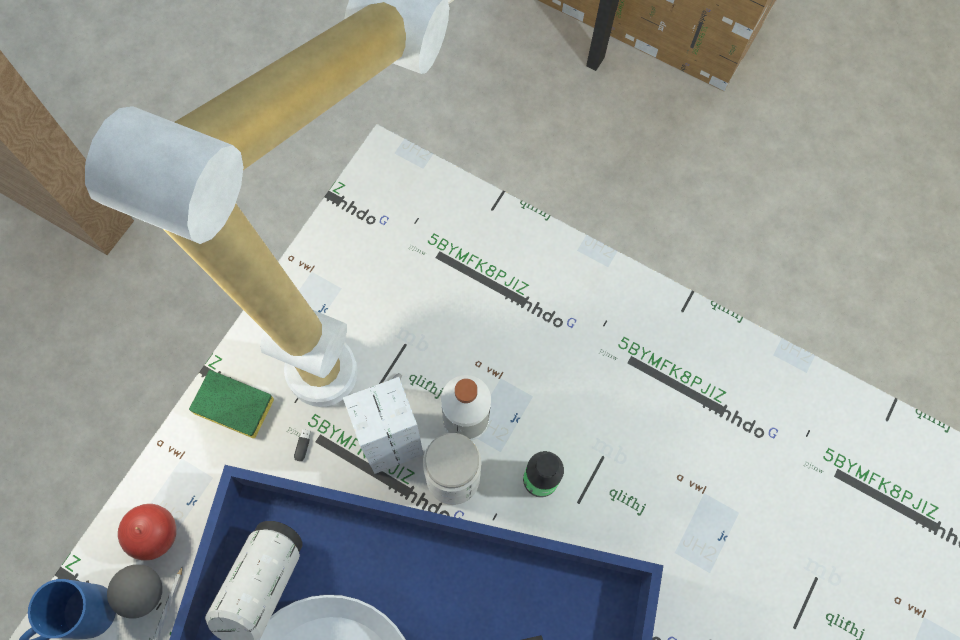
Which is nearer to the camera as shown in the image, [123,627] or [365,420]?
[365,420]

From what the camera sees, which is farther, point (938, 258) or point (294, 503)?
point (938, 258)

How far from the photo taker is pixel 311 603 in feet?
4.03

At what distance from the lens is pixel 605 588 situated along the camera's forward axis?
127.6 cm

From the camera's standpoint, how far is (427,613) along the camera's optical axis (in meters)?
1.26

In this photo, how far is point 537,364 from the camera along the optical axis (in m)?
1.38

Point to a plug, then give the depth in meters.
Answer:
[302, 445], 1.328 meters

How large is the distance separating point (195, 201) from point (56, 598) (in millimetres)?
793

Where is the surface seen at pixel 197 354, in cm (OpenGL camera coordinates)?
(-71.5, -8.7, -234.9)

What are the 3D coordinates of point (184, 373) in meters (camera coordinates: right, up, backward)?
(-0.743, -0.134, -2.332)

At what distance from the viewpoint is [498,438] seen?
1345 mm

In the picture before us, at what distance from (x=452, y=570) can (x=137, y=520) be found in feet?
1.40

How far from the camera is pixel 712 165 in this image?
2549 mm

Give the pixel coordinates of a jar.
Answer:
[452,468]

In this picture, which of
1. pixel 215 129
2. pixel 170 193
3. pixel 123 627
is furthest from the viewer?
pixel 123 627

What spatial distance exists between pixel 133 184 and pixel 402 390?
0.55m

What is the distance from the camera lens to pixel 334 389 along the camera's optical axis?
4.362ft

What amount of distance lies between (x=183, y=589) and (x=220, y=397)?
0.27 m

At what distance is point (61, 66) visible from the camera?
2.62 meters
